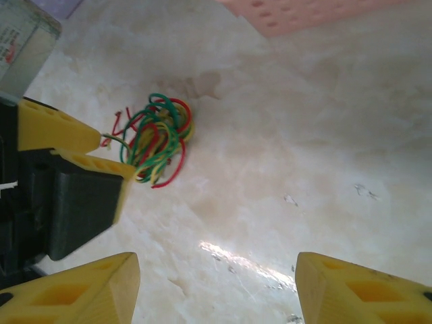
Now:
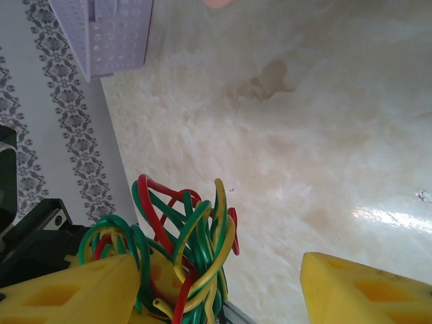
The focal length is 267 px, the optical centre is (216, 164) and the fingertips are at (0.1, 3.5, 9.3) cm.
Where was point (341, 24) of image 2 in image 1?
[270, 66]
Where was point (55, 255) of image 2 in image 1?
out of view
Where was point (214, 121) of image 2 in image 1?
[133, 103]
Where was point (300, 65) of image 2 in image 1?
[231, 82]
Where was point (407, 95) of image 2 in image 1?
[296, 127]
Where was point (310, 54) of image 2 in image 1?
[242, 77]
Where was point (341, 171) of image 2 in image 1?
[236, 172]
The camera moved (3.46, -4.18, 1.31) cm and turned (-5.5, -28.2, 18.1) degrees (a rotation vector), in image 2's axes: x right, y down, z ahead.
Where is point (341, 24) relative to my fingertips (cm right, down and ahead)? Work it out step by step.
Same point in image 1: (270, 66)
Lens distortion: small
Corrected for the turn = (270, 66) rotated by (5.5, 28.2, -18.1) degrees = (388, -32)
Disparity in y = -32 − 24 = -56 px
Pixels from centre = -32 − 164 = -196 px
Depth = (focal length × move down − pixels from centre × move ahead) / disparity = (267 × (-4.18) − (-196) × 1.31) / (-56) = (-1116.06 − (-256.76)) / (-56) = -859.3 / (-56) = 15.3 cm
Right of the camera ≈ 7.4 cm
Down from the camera ≈ -8.1 cm
From the fingertips = (right, down, depth) − fingertips = (7.4, -8.1, 15.3) − (0.1, 3.5, 9.3) = (7.3, -11.6, 6.0) cm
Between the fingers? no
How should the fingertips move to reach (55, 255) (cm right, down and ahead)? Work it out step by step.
Same point in image 1: out of view, so can't triangulate
Depth by eye ≈ 12.2 cm
Right of the camera = (x − centre x) × depth / focal length = (55 − 216) × 12.2 / 267 = -7.4 cm
Down from the camera = (y − centre y) × depth / focal length = (255 − 164) × 12.2 / 267 = 4.2 cm
From the fingertips = (right, down, depth) − fingertips = (-7.4, 4.2, 12.2) − (0.1, 3.5, 9.3) = (-7.5, 0.7, 2.9) cm
Between the fingers? no
